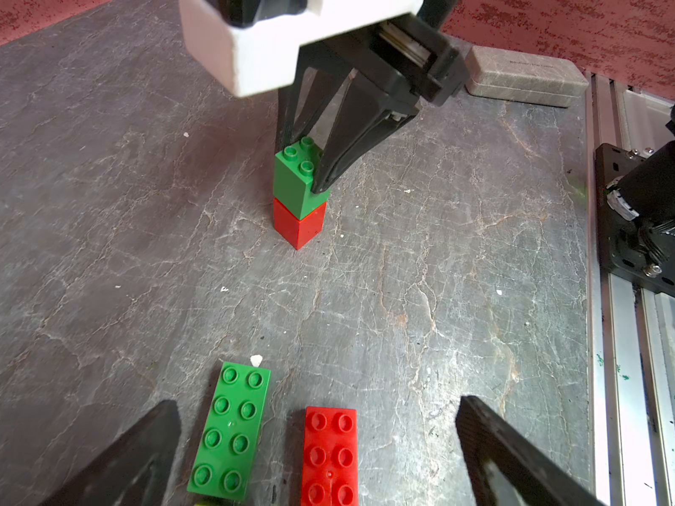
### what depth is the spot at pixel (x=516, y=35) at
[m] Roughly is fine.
Somewhere near 0.52 m.

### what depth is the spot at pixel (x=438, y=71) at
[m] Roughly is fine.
Somewhere near 0.13 m.

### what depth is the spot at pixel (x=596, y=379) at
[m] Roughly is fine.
Somewhere near 0.24 m.

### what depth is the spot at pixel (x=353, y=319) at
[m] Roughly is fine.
Somewhere near 0.23 m.

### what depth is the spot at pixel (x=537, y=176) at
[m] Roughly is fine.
Somewhere near 0.36 m.

